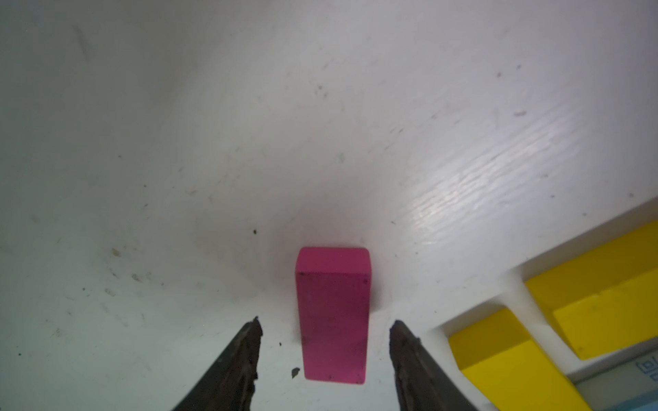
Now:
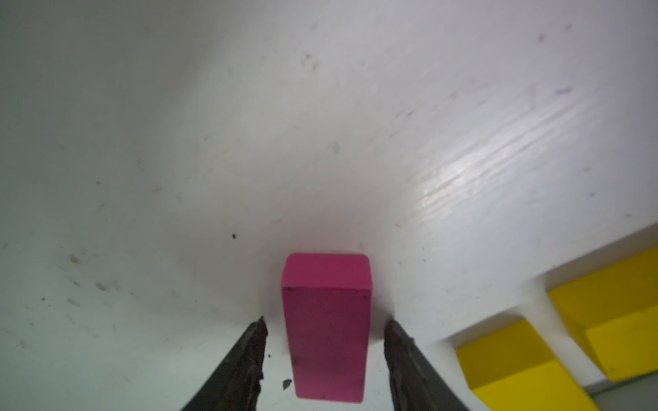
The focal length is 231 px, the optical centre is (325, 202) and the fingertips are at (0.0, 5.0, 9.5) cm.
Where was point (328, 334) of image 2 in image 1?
[334, 315]
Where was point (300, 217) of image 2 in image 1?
[311, 215]
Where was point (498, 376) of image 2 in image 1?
[483, 357]
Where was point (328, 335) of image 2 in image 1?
[334, 315]
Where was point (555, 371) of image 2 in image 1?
[531, 351]
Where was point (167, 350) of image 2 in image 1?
[187, 338]
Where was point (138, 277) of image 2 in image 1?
[169, 269]
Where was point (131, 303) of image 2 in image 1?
[161, 293]
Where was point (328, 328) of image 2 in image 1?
[333, 309]
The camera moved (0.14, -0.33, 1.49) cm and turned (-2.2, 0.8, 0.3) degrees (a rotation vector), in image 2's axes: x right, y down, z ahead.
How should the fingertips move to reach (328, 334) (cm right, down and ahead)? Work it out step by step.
Same point in image 1: (334, 315)
Lens distortion: small
With the camera's turn undone = (334, 315) rotated by (2.2, -0.8, -0.3) degrees = (331, 304)
Shift in y = 304 - 334 = -30 px
Pixels from centre = 304 - 202 = 102 px
Depth = (focal length * move down - pixels from centre * move ahead) / shift = (231 * (-0.33) - 102 * 1.49) / (-30) = (-76.23 - 151.98) / (-30) = -228.21 / (-30) = 7.6 cm
Right of the camera ~ 0.1 cm
Down from the camera ~ 4.1 cm
Offset = (right, down, depth) - fingertips = (0.1, 4.1, 7.6) - (0.0, 5.0, 9.5) = (0.1, -0.9, -1.9) cm
Between the fingers? maybe
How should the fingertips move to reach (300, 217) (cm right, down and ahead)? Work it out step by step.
Same point in image 1: (311, 215)
Lens distortion: small
With the camera's turn undone = (311, 215) rotated by (2.2, -0.8, -0.3) degrees = (308, 206)
Shift in y = 206 - 217 = -11 px
Pixels from centre = 206 - 202 = 4 px
Depth = (focal length * move down - pixels from centre * move ahead) / shift = (231 * (-0.33) - 4 * 1.49) / (-11) = (-76.23 - 5.96) / (-11) = -82.19 / (-11) = 7.5 cm
Right of the camera = (x - centre x) * depth / focal length = (300 - 325) * 7.5 / 231 = -0.8 cm
Down from the camera = (y - centre y) * depth / focal length = (217 - 202) * 7.5 / 231 = 0.5 cm
Offset = (right, down, depth) - fingertips = (-0.8, 0.5, 7.5) - (0.0, 5.0, 9.5) = (-0.8, -4.5, -2.0) cm
Between the fingers? no
